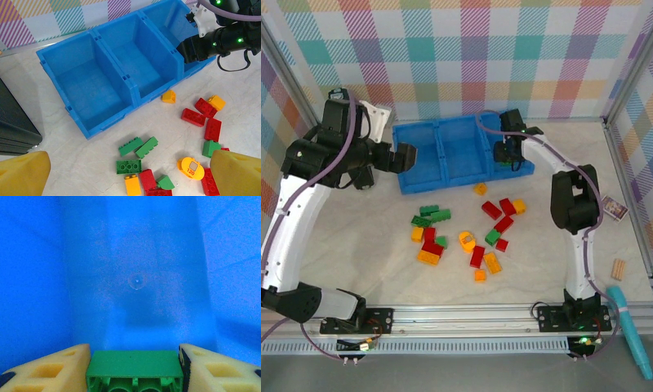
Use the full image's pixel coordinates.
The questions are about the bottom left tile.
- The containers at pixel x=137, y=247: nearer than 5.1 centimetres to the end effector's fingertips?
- No
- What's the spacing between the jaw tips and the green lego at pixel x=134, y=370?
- Approximately 1.2 centimetres.
